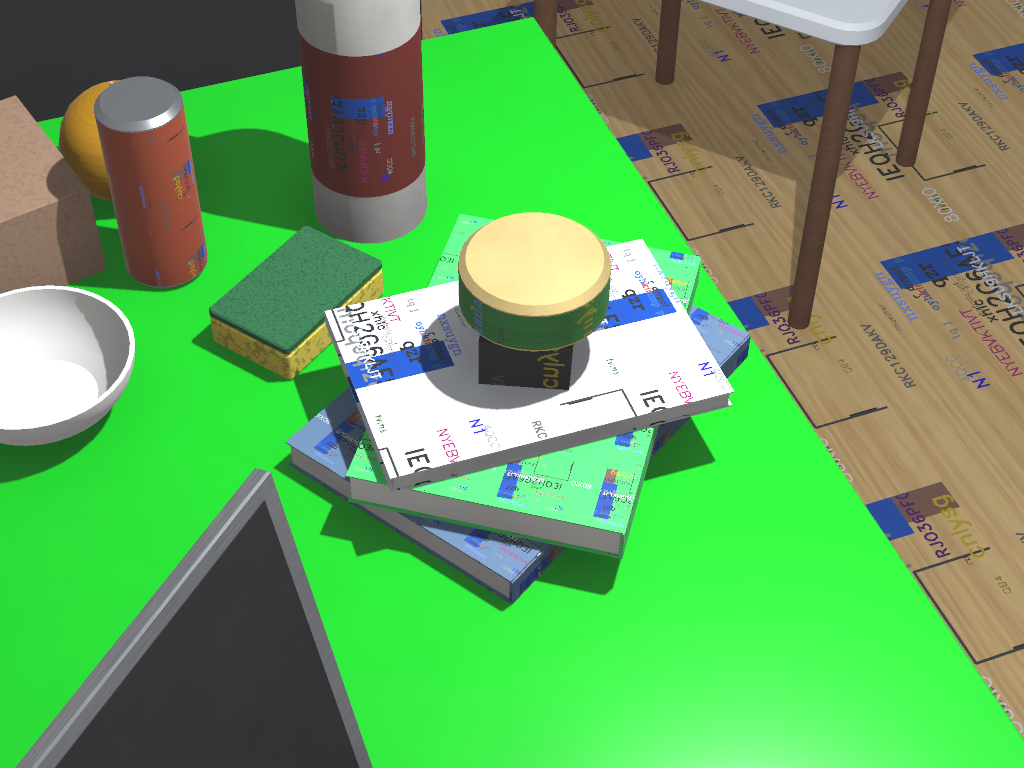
Tell me if the spot at <426, 98> is nearer to the camera than 60 cm.
No
How far from the sponge at <294, 300> is the can at <152, 180>? Give it in cm. No need to be exact. Use a full sentence.
distance from the can at <152, 180> to the sponge at <294, 300> is roughly 11 cm
Taking depth into account, what's the distance between the bowl at <59, 362> and the book at <491, 426>? Give it in cm. No need to be exact. Use a full sentence.
Measured point to point, the bowl at <59, 362> and the book at <491, 426> are 29 cm apart.
the depth at the spot at <395, 740>? Give it in cm. No need to be exact. Use a full sentence.
The camera is separated from the spot at <395, 740> by 88 cm.
Say the depth of the bowl at <59, 362>. Give it in cm. No need to be exact. Use a full sentence.
The bowl at <59, 362> sits 105 cm from the camera.
